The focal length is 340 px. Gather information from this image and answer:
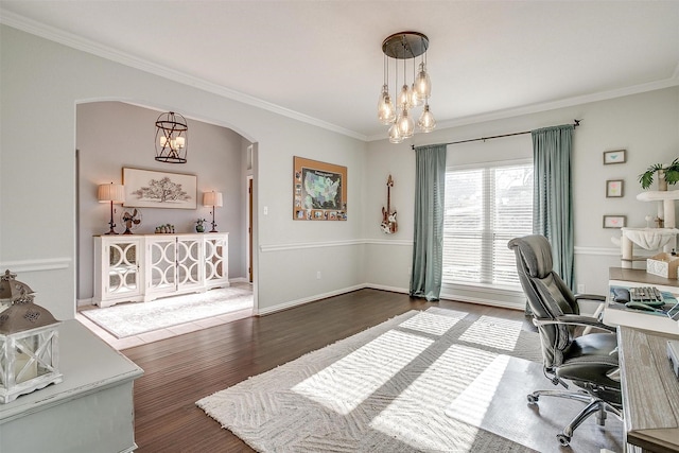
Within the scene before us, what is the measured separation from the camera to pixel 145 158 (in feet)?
18.2

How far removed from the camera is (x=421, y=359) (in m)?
2.91

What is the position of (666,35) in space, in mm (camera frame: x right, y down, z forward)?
(2616, -1526, 2680)

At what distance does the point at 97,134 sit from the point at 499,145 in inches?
232

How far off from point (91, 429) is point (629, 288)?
2.99 m

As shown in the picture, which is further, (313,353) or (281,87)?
(281,87)

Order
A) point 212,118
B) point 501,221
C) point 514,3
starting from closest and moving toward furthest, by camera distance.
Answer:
1. point 514,3
2. point 212,118
3. point 501,221

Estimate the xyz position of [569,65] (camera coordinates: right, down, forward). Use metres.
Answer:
(2.19, -1.53, 3.19)

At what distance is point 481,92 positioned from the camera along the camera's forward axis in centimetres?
389

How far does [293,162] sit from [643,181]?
3999 mm

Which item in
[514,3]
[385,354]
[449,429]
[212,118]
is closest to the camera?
[449,429]

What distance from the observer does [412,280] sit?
17.7 ft

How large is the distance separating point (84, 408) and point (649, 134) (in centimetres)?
516

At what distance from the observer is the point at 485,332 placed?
3627mm

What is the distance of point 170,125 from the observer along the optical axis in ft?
18.8

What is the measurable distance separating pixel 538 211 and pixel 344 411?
3.59 meters

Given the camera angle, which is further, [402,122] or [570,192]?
[570,192]

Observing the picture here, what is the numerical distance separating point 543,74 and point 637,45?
0.72 m

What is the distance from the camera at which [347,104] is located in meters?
4.35

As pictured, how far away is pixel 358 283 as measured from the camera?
6004 mm

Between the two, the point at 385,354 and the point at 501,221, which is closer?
the point at 385,354

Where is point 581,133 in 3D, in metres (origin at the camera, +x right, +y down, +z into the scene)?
(2.94, -1.13, 4.07)

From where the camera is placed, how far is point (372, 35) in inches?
105
